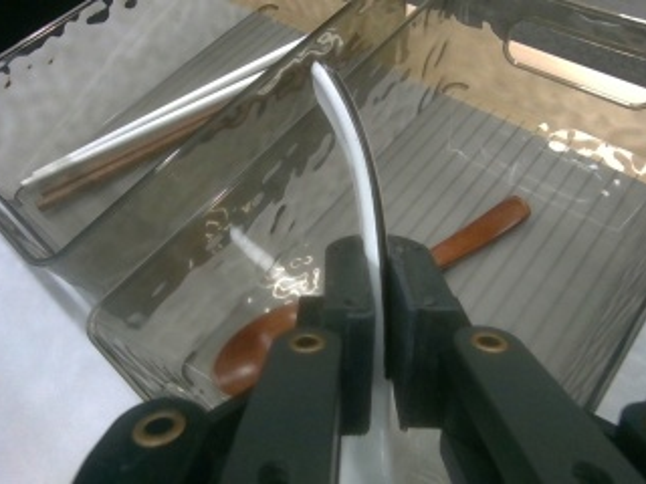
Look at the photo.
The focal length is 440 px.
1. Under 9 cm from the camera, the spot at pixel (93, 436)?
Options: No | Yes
No
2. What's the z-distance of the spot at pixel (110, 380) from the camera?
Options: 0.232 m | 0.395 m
0.232 m
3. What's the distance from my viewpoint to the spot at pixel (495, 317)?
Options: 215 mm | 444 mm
215 mm
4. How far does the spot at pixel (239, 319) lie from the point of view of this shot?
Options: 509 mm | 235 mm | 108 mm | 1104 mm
235 mm
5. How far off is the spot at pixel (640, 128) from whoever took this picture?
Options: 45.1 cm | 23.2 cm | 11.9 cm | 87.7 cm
23.2 cm
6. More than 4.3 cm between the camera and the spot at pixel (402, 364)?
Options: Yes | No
Yes
